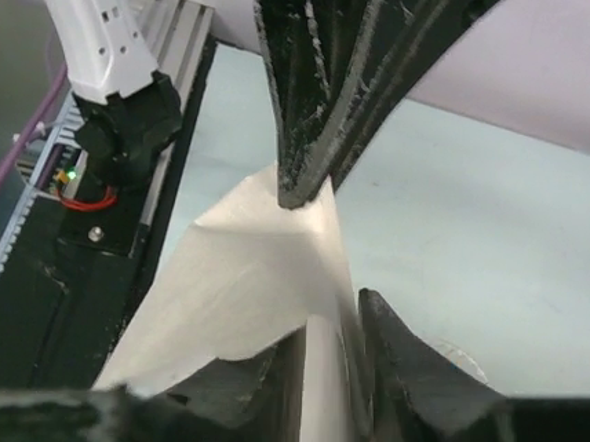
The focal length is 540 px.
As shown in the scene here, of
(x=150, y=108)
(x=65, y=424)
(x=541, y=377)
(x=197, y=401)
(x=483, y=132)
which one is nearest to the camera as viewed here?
(x=65, y=424)

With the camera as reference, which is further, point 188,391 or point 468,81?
point 468,81

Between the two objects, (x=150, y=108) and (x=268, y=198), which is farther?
(x=150, y=108)

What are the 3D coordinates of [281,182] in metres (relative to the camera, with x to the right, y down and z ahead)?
(-0.004, -0.012, 0.178)

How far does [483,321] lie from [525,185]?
25.3 cm

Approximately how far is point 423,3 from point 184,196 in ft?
1.64

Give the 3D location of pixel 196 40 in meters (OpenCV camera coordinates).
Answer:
(-0.133, -0.245, 0.752)

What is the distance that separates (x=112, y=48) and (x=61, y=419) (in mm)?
474

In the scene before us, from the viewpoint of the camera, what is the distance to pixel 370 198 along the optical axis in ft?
2.28

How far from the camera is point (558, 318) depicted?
0.67 meters

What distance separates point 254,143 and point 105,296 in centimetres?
26.6

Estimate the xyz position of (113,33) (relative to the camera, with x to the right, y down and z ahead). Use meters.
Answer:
(-0.148, -0.154, 0.458)

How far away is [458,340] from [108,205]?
0.42 m

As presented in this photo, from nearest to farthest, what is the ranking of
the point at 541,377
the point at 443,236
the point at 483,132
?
the point at 541,377 < the point at 443,236 < the point at 483,132

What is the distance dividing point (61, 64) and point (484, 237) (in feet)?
1.90

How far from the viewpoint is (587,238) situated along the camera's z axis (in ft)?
2.48

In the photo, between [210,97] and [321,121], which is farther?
[210,97]

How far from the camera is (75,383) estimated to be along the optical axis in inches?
19.48

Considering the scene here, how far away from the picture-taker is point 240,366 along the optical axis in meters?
0.09

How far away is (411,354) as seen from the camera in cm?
9.4

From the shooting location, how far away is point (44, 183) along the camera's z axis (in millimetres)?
592

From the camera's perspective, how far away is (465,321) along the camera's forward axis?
0.63 metres

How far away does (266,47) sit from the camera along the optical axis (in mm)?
189
